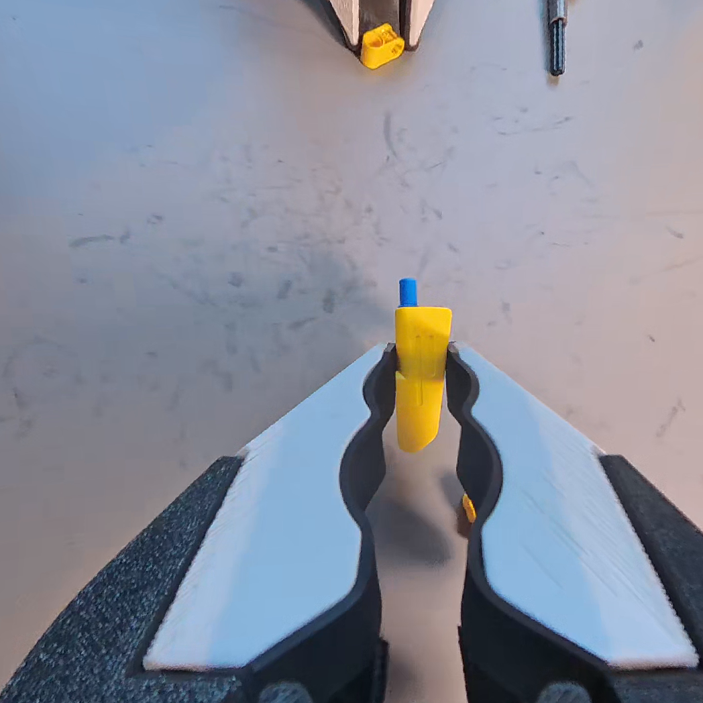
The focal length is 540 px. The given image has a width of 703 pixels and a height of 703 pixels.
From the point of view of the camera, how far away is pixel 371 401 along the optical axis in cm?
11.4

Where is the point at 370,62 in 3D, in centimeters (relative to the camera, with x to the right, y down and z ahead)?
(0.9, -9.8, 19.8)

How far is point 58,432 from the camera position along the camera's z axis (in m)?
0.152

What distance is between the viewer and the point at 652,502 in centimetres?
7.7

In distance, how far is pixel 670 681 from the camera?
0.053m

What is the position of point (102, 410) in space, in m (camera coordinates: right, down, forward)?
(-0.065, 0.017, 0.155)

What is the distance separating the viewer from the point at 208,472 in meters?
0.094

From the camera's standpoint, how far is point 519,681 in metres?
0.066

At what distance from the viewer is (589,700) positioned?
56 mm

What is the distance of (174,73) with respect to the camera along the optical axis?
0.633 feet

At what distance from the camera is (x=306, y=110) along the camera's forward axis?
0.193 meters

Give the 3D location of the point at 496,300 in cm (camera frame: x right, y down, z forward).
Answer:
(4.9, -1.6, 17.5)
